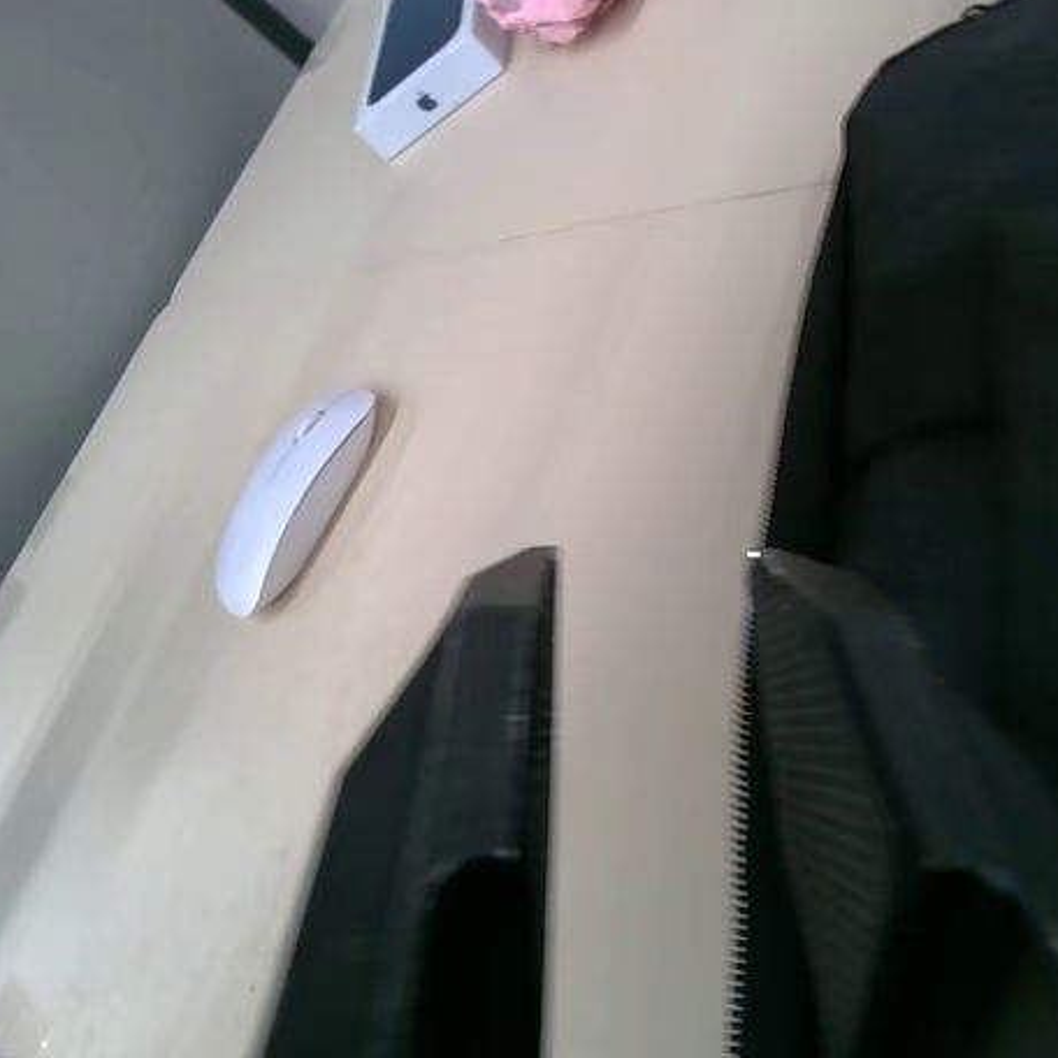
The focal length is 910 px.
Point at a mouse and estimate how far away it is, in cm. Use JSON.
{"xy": [295, 502], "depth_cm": 37.0}
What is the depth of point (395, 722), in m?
0.069
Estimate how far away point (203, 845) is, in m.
0.323
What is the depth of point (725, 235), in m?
0.291
